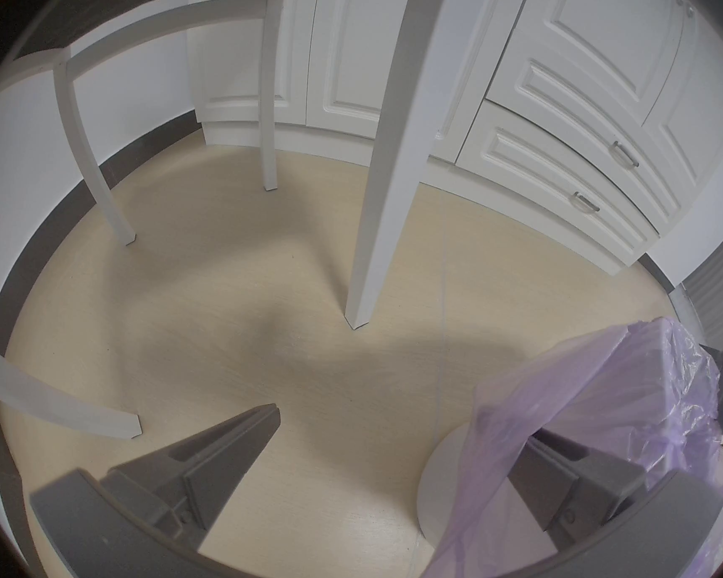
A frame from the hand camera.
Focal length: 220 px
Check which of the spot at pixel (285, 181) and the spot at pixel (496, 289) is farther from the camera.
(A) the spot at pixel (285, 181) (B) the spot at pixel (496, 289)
(A)
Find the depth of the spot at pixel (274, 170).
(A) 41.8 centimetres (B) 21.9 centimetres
(A)
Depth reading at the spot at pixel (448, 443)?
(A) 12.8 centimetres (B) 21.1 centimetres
(B)
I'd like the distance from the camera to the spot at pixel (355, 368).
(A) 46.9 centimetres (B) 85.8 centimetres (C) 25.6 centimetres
(C)
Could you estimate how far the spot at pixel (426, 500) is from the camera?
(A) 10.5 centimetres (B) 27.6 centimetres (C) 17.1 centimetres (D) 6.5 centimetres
(C)
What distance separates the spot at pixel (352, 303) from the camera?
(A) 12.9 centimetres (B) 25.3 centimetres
(B)
